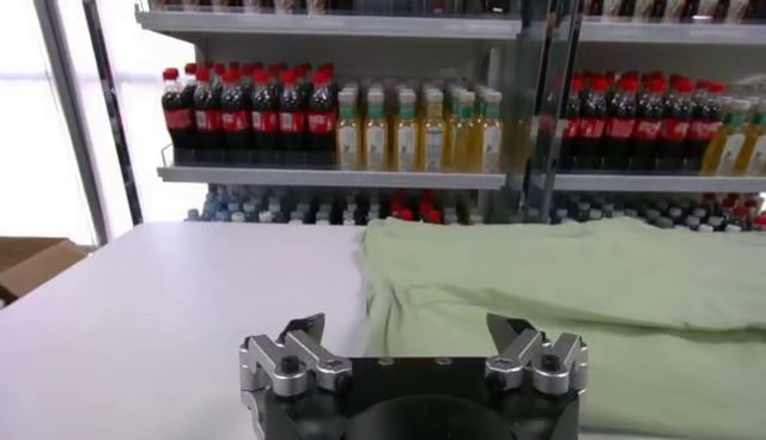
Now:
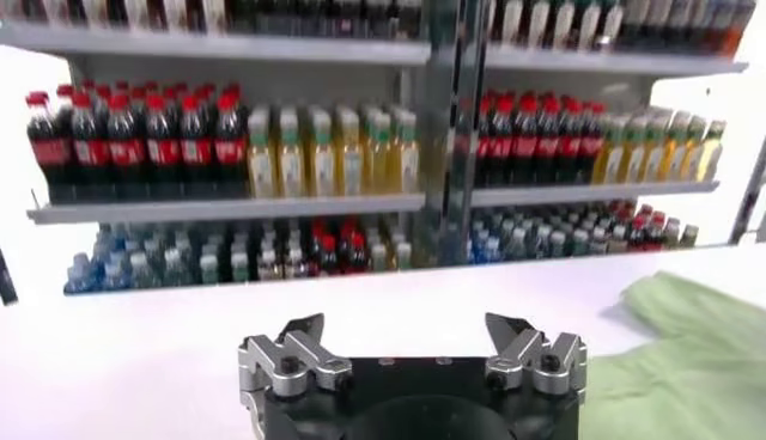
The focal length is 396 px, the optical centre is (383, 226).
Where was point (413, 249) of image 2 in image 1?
hidden
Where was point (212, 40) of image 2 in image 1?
[312, 17]
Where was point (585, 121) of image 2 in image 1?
[698, 102]
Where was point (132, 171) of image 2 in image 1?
[238, 138]
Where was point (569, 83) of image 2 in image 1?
[681, 61]
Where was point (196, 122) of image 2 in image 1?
[293, 96]
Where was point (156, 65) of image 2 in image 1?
[263, 46]
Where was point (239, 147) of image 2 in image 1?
[329, 120]
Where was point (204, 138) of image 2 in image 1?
[298, 110]
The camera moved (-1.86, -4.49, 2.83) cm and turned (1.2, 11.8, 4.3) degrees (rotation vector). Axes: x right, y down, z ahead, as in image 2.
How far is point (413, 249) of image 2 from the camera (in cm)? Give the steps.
In image 1: hidden, so can't triangulate
Depth by eye ≈ 114.7 cm
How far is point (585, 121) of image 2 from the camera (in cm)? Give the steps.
In image 1: (698, 102)
Lens distortion: small
Without the rotation = (698, 102) rotated by (-1.2, -11.8, -4.3) degrees = (573, 108)
Shift in y = 108 − 121 = -13 px
Pixels from centre = 108 − 226 = -118 px
Depth = (focal length × move down − pixels from centre × move ahead) / shift = (396 × (-4.49) − (-118) × 2.83) / (-13) = (-1778.04 − (-333.94)) / (-13) = -1444.1 / (-13) = 111.1 cm
